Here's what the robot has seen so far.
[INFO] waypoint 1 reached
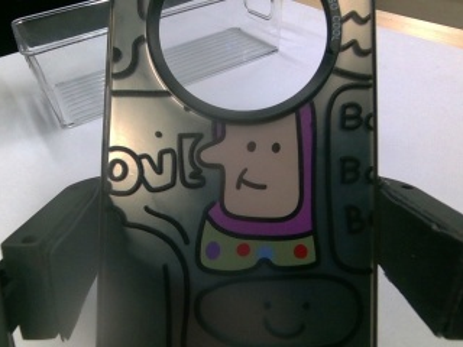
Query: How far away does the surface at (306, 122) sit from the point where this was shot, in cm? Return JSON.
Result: {"value_cm": 7.7}
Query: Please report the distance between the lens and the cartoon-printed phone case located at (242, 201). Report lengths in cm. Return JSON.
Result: {"value_cm": 7.5}
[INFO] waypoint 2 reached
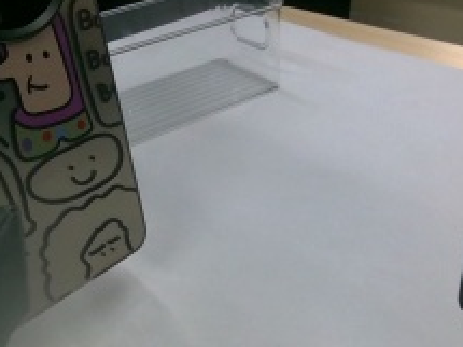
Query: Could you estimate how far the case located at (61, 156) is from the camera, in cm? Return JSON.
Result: {"value_cm": 17.8}
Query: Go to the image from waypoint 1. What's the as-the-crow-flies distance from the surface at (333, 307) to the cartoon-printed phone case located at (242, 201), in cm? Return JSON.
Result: {"value_cm": 3.3}
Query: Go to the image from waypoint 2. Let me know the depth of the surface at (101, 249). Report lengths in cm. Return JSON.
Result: {"value_cm": 19.9}
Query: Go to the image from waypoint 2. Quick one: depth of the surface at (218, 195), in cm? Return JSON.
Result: {"value_cm": 28.9}
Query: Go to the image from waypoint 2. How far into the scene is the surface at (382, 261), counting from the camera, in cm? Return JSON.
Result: {"value_cm": 23.3}
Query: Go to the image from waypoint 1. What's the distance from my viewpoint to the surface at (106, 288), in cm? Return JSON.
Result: {"value_cm": 7.4}
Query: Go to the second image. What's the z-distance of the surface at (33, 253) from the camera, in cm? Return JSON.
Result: {"value_cm": 17.6}
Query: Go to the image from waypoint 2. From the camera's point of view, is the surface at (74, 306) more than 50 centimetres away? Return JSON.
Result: {"value": false}
